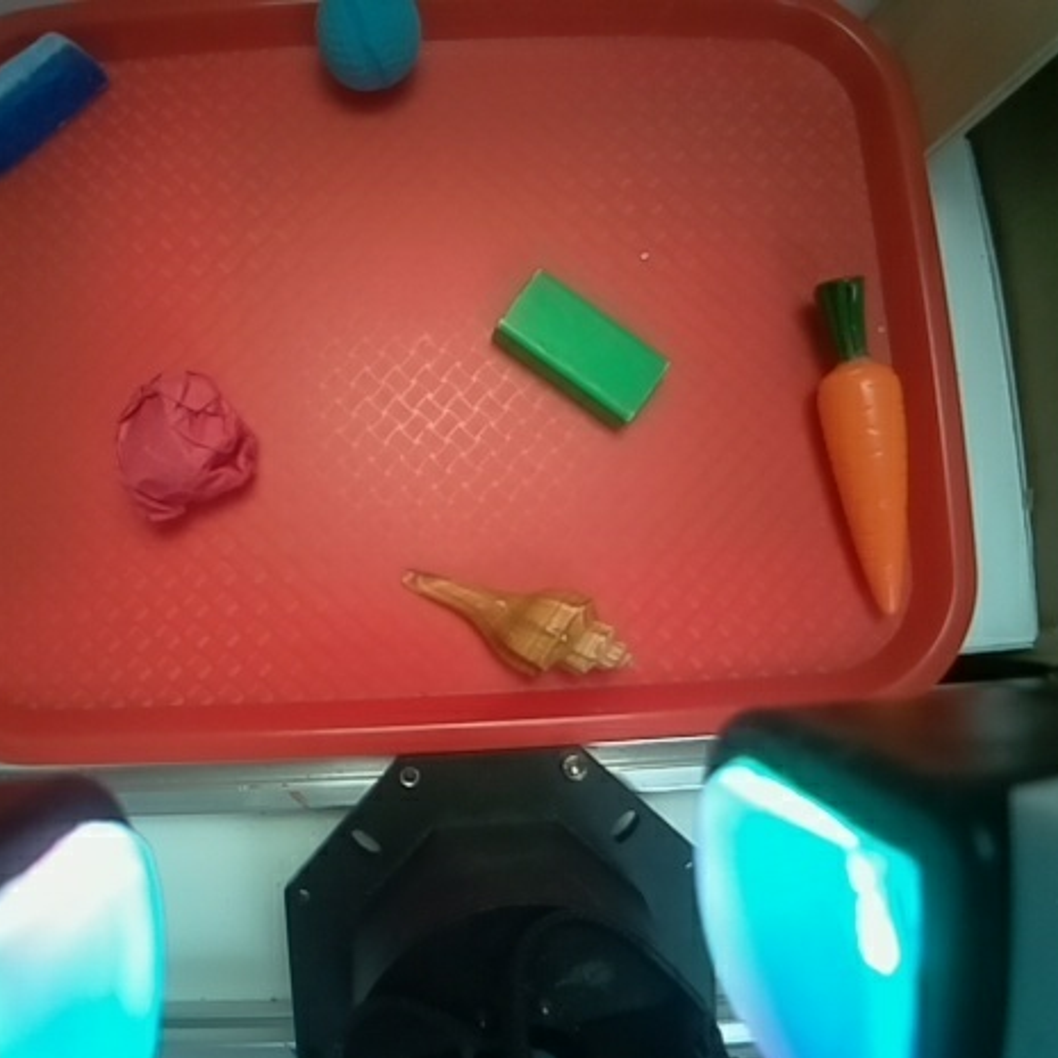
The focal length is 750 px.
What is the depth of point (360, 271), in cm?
29.3
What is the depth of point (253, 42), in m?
0.30
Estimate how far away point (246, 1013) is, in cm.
27.7
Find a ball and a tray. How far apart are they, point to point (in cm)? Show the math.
Ball: pixel (365, 42), depth ≈ 26.9 cm
Tray: pixel (431, 724), depth ≈ 27.2 cm
Difference in the image plane ≈ 25.3 cm
Depth difference = 27.2 - 26.9 = 0.3 cm
Distance = √(difference in the image plane² + depth difference²) = √(25.3² + 0.3²) = 25.3 cm
